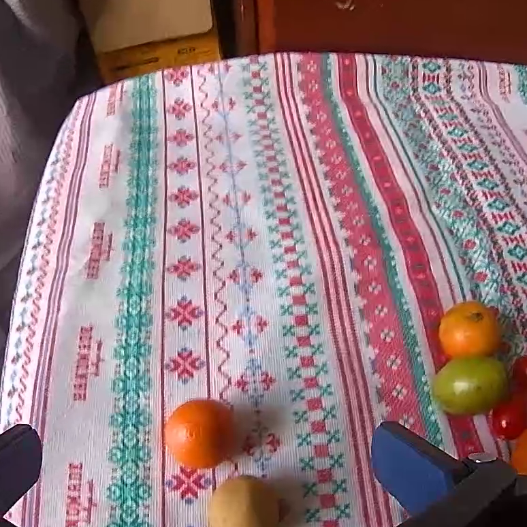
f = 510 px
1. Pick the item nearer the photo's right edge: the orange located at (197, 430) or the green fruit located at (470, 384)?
the green fruit
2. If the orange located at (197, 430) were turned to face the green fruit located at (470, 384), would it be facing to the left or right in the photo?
right
